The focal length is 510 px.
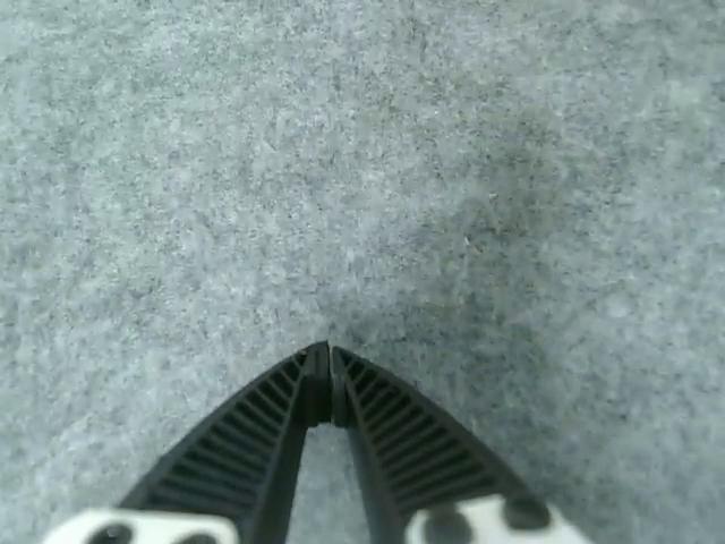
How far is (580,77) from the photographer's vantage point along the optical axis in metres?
0.157

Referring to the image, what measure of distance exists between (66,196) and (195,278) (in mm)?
49

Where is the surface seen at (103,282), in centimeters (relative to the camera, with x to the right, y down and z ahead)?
(-7.3, 0.5, 15.2)

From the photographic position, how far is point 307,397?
0.116m

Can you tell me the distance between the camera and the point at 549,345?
139 millimetres

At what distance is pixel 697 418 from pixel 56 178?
0.196 metres

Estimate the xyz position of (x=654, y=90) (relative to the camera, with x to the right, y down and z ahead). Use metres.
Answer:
(0.090, -0.052, 0.153)

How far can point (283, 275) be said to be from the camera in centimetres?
14.9

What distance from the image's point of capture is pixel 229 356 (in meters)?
0.145

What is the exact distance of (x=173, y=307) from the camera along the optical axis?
0.489 feet

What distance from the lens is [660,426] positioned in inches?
5.31

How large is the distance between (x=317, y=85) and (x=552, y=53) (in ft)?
0.240

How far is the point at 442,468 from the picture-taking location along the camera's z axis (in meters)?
0.086

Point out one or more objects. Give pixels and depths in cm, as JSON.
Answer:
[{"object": "grey table", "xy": [453, 170], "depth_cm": 15.4}]

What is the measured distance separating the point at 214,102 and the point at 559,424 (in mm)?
138
